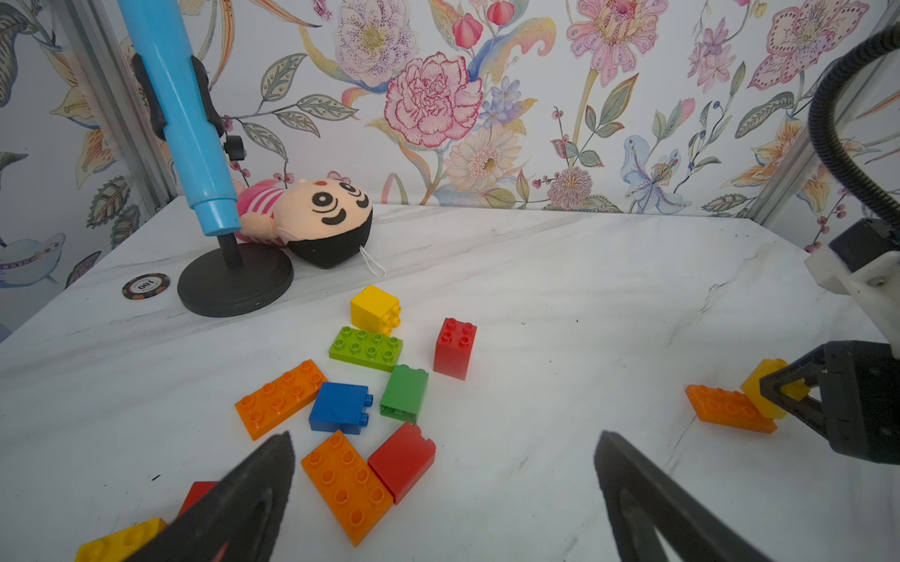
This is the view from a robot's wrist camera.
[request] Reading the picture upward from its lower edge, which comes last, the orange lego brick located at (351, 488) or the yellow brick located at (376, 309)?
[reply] the yellow brick
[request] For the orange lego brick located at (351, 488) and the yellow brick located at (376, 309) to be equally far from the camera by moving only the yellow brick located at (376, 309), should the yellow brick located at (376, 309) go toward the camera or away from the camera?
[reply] toward the camera
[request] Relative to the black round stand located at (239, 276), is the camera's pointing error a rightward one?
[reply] yes
